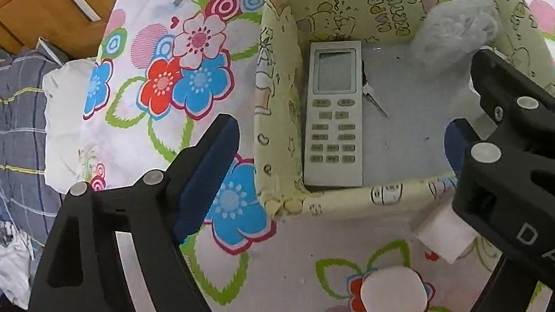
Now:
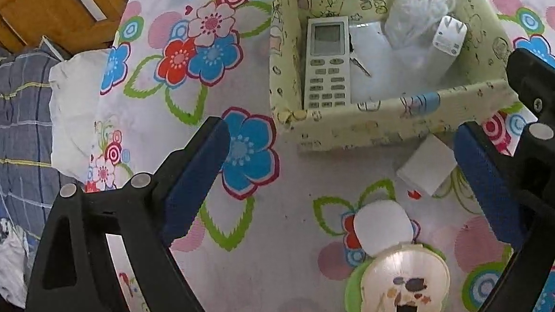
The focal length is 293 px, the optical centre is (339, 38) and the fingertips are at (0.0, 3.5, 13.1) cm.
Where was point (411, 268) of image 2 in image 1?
out of view
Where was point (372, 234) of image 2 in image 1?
[381, 305]
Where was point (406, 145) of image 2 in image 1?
[426, 207]
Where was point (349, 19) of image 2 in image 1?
[363, 43]
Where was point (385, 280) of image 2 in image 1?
out of view
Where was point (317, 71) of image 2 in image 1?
[321, 115]
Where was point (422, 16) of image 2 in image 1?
[455, 46]
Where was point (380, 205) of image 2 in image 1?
[392, 272]
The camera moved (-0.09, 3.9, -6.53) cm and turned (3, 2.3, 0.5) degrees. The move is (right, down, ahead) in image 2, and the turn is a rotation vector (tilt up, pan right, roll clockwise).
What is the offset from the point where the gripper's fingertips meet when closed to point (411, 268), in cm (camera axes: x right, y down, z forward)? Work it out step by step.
In image 1: out of view, so can't triangulate
Depth by eye: about 17.6 cm
Right of the camera: about 5.8 cm
Down from the camera: about 18.5 cm
From the fingertips = (right, down, depth) - fingertips = (5.8, 18.5, 17.6) - (0.0, 3.5, 13.1) = (5.8, 15.0, 4.5) cm
Between the fingers? no
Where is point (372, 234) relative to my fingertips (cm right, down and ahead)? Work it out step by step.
In image 1: (381, 305)
Lens distortion: too large to triangulate
Depth by eye: about 20.4 cm
Right of the camera: about 2.7 cm
Down from the camera: about 16.4 cm
From the fingertips = (right, down, depth) - fingertips = (2.7, 16.4, 20.4) - (0.0, 3.5, 13.1) = (2.7, 12.9, 7.3) cm
Between the fingers? no
